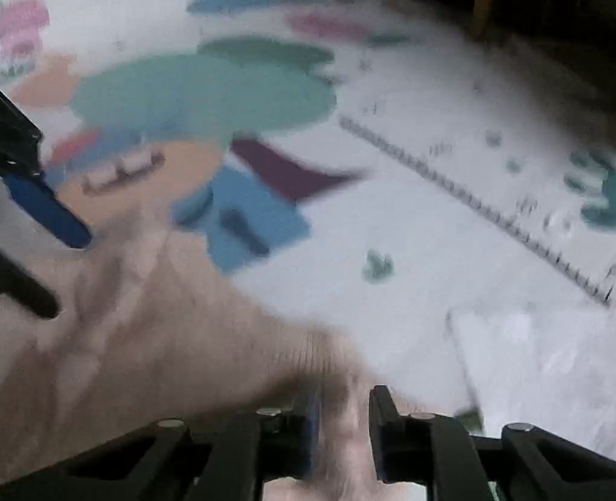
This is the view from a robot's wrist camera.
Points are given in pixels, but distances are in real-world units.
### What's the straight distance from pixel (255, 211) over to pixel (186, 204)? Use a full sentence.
The vector from pixel (255, 211) to pixel (186, 204) has a length of 5.5cm.

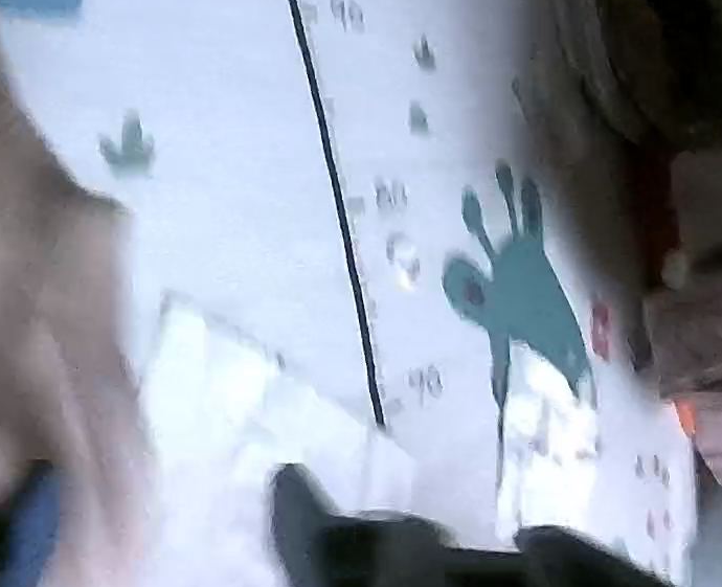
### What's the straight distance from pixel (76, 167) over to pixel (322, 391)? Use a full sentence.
The vector from pixel (76, 167) to pixel (322, 391) has a length of 14.9cm.

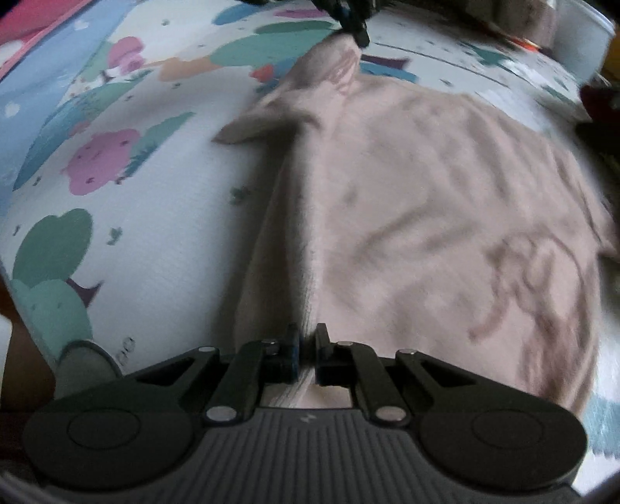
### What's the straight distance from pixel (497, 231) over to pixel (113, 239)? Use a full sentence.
The vector from pixel (497, 231) to pixel (113, 239) has a length of 41.4cm.

